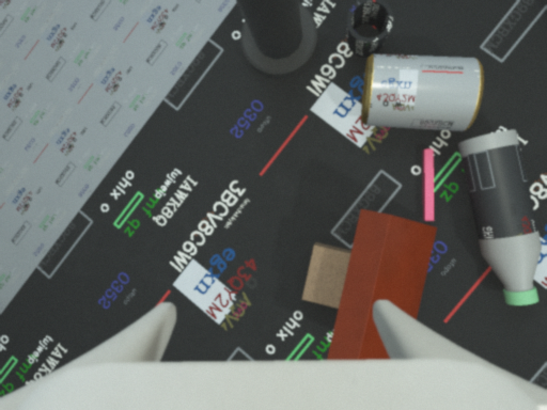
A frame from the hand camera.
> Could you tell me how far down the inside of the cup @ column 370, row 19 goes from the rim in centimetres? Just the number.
5
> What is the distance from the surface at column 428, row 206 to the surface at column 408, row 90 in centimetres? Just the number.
13
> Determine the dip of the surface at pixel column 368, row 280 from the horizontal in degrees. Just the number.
38
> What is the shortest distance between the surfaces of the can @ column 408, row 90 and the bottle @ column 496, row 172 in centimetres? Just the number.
1
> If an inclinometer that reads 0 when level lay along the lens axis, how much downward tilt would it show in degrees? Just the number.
83
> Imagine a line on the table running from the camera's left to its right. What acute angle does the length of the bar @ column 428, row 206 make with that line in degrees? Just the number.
90
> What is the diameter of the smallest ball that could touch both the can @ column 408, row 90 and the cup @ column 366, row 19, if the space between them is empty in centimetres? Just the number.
1
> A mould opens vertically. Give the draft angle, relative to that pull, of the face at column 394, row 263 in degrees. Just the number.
38
